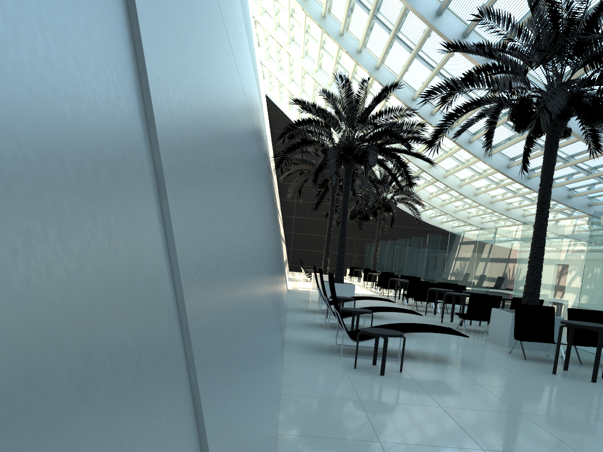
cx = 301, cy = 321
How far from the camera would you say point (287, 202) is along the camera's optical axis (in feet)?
130

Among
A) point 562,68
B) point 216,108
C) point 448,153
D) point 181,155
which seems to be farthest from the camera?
point 448,153

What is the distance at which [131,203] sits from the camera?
3.41 ft

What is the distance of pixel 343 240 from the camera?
15.5 m

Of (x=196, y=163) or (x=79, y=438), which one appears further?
(x=196, y=163)

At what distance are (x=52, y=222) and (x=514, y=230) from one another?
1466 cm

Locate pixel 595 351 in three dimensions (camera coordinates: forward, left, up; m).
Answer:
(9.73, -5.56, -0.56)

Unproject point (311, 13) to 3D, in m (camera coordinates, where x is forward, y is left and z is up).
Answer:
(20.19, -0.38, 12.11)

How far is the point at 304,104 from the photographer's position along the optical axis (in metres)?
15.1

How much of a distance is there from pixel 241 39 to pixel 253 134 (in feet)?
4.67

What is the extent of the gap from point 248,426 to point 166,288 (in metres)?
1.17

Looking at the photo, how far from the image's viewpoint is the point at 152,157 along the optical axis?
127cm

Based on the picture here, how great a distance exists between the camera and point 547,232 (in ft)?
39.4

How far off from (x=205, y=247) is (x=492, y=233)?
1473cm

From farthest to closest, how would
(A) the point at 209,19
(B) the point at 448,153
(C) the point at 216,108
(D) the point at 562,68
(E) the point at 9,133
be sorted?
(B) the point at 448,153 → (D) the point at 562,68 → (A) the point at 209,19 → (C) the point at 216,108 → (E) the point at 9,133

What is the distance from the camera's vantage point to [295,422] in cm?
430

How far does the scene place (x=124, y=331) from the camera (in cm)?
90

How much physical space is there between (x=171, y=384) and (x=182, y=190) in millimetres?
625

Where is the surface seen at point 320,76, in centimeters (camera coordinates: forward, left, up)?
(2628, -95, 1256)

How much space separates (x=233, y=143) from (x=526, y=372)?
18.8 feet

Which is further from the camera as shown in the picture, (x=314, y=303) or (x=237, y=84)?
(x=314, y=303)

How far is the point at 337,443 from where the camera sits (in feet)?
12.8

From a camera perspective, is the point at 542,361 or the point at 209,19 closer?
the point at 209,19
